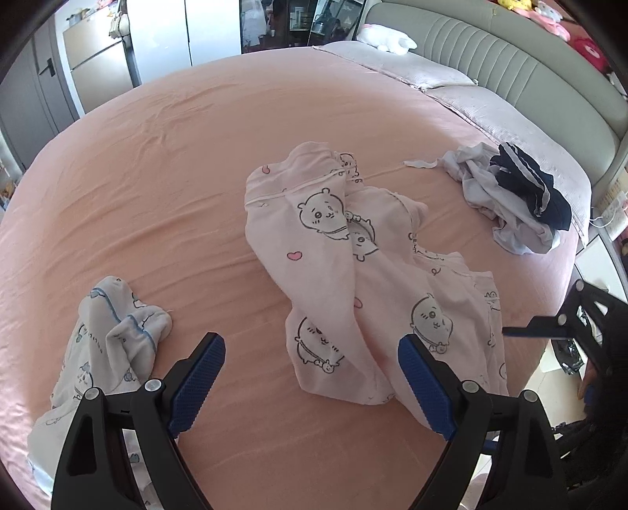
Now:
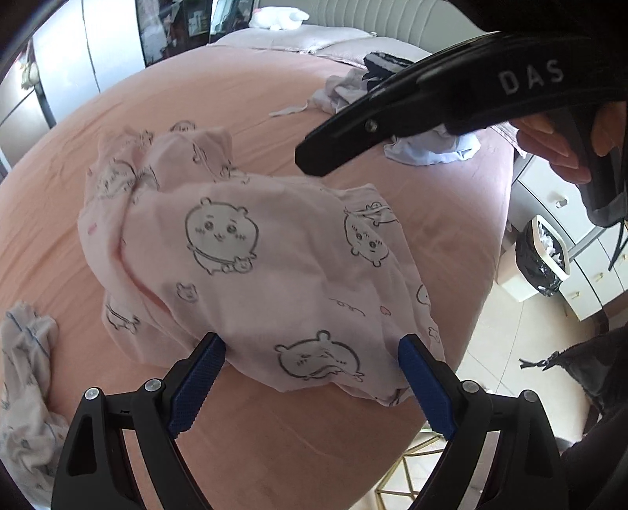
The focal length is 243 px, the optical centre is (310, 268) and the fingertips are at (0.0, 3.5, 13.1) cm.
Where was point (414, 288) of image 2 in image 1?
[499, 365]
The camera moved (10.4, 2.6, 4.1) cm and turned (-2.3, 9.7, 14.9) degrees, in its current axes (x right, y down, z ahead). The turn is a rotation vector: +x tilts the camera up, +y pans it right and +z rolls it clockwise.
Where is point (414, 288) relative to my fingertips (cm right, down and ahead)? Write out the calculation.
In image 1: (499, 365)
Lens distortion: too large to triangulate
Depth ≈ 17.4 cm
Right of the camera ≈ 7.9 cm
Down from the camera ≈ 1.6 cm
From the fingertips = (right, down, depth) − fingertips = (7.9, 1.6, 17.4) − (0.0, 3.5, 13.1) = (7.9, -1.9, 4.3) cm
Between the fingers? no
